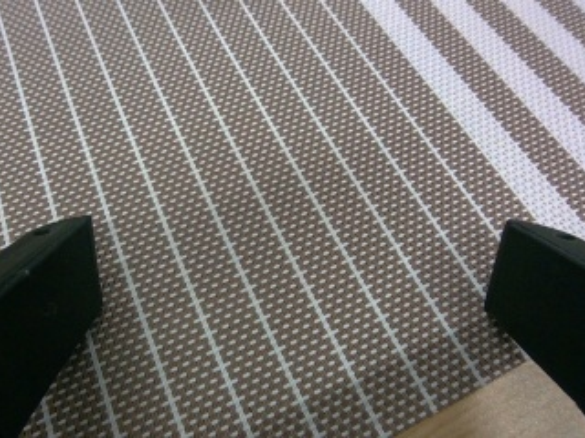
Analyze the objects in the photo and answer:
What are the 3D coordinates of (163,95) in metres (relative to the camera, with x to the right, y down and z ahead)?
(-0.039, -0.037, 0.116)

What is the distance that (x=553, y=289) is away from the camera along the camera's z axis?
7.3cm

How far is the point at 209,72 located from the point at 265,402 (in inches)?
3.73

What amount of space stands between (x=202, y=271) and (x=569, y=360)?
0.074 metres

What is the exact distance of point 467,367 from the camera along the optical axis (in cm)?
9.3

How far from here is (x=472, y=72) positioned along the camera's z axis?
130 mm

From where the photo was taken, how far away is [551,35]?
0.140 meters

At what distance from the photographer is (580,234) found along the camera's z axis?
0.361ft

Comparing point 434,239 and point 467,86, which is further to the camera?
point 467,86

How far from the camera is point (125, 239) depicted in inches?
3.83

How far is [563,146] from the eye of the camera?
0.397ft

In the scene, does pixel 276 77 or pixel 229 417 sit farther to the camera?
pixel 276 77

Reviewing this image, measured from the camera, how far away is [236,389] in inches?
3.39

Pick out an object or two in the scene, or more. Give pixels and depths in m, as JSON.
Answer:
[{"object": "striped mat", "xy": [253, 183], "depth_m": 0.107}]

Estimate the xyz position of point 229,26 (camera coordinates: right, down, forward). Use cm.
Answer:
(-2.1, -6.4, 13.0)

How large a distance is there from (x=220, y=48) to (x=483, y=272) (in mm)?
101

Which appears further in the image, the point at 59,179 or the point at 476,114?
the point at 476,114

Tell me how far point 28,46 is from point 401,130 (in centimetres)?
12.0
